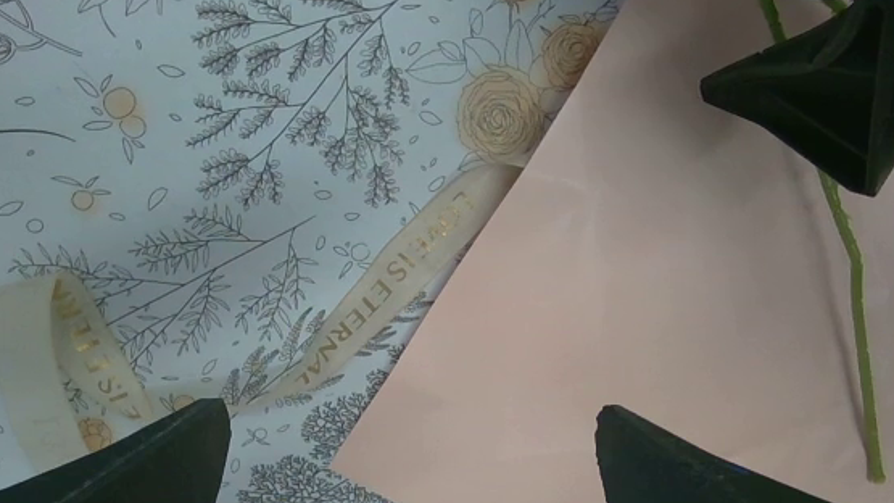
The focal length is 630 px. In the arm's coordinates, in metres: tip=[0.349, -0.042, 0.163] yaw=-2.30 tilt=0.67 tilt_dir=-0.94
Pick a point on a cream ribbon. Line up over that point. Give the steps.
Cream ribbon: at (50, 332)
Where the gripper would land: (362, 310)
Error right in the image ≈ -0.126 m
Error up in the image ≈ -0.004 m
Image right, in the arm's axes = (cos(yaw), sin(yaw)) = (cos(-2.30), sin(-2.30)) = (-0.666, -0.746)
Image up, in the arm's axes = (-sin(yaw), cos(yaw)) = (0.746, -0.666)
Move = error right × image right + error up × image up = -0.126 × (-0.666, -0.746) + (-0.004) × (0.746, -0.666) = (0.081, 0.097) m
New position = tip + move = (0.349, -0.042) + (0.081, 0.097) = (0.430, 0.055) m
Distance to move = √(0.081² + 0.097²) = 0.126 m
Lined up before the move (within 0.02 m)? 0.126 ≥ 0.02, so no
